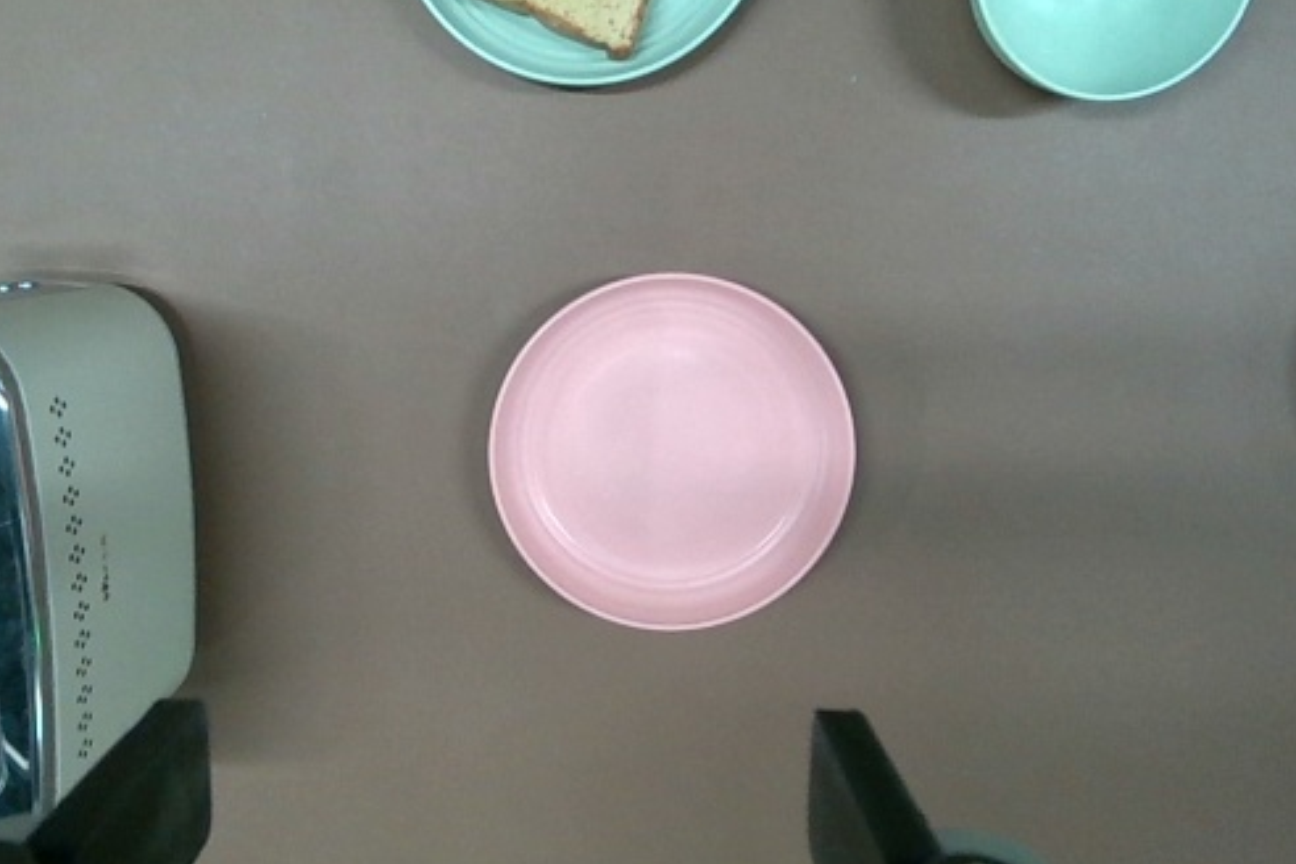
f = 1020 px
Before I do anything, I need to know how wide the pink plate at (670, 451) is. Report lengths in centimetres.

It measures about 20.1 cm.

